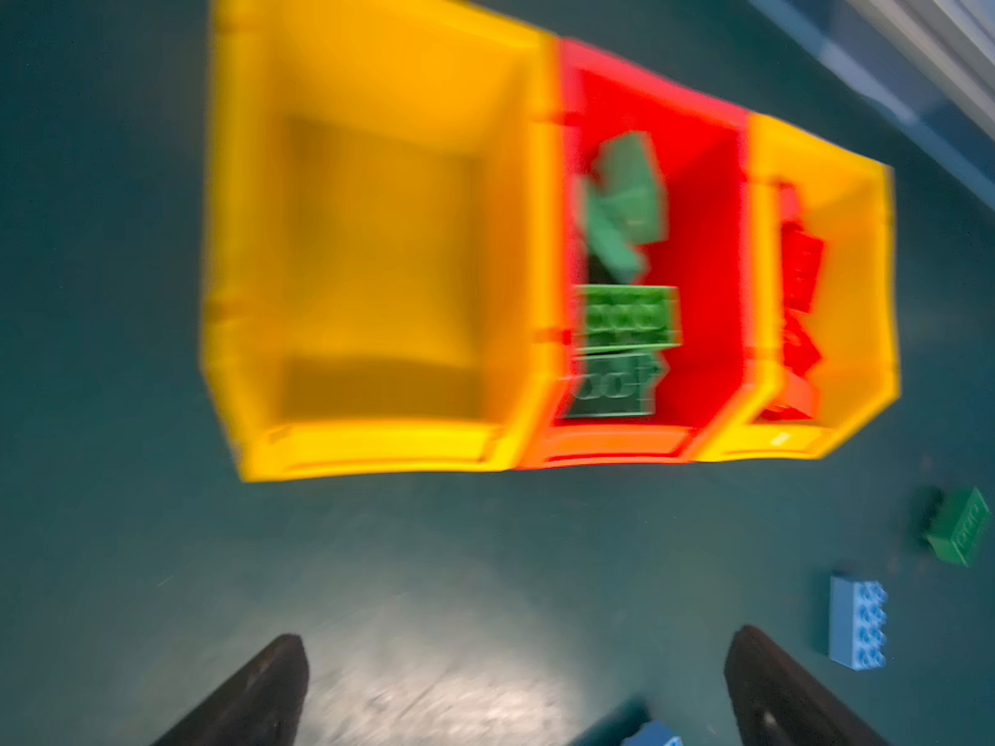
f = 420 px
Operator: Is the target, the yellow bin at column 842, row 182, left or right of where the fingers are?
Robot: right
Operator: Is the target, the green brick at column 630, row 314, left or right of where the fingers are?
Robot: right
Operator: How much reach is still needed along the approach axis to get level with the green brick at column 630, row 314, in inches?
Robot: 6.0
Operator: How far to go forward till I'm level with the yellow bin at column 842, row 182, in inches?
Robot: 9.2
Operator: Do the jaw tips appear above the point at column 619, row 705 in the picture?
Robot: yes
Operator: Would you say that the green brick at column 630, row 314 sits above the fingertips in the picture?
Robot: yes
